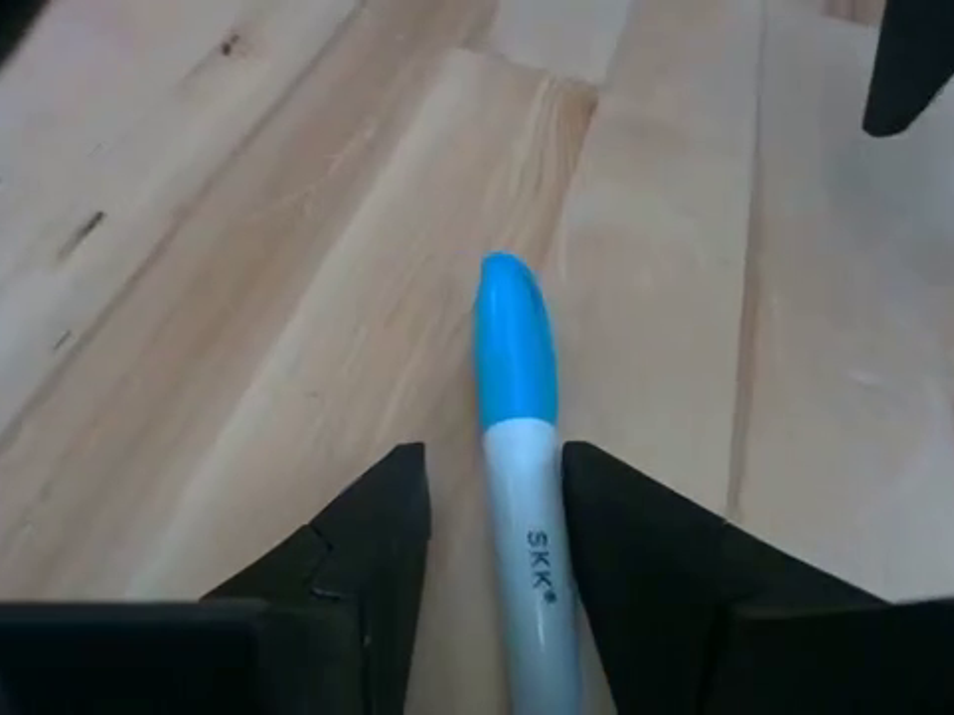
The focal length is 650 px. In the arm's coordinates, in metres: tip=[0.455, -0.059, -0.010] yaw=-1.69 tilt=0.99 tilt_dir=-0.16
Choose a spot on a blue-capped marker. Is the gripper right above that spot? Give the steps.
Blue-capped marker: pixel (515, 426)
Where the gripper would land: (498, 475)
Gap right in the picture ≈ 0.002 m
Gap up in the picture ≈ 0.002 m
Picture right, in the arm's axes = (cos(yaw), sin(yaw)) = (cos(-1.69), sin(-1.69)) = (-0.119, -0.993)
Picture up, in the arm's axes = (-sin(yaw), cos(yaw)) = (0.993, -0.119)
Move = gap right * picture right + gap up * picture up = 0.002 * (-0.119, -0.993) + 0.002 * (0.993, -0.119) = (0.002, -0.002) m
Goal = tip + move = (0.455, -0.059) + (0.002, -0.002) = (0.457, -0.061) m
Length of the move = sqrt(0.002^2 + (-0.002)^2) = 0.003 m
Lined up (within 0.02 m)? 0.003 < 0.02, so yes
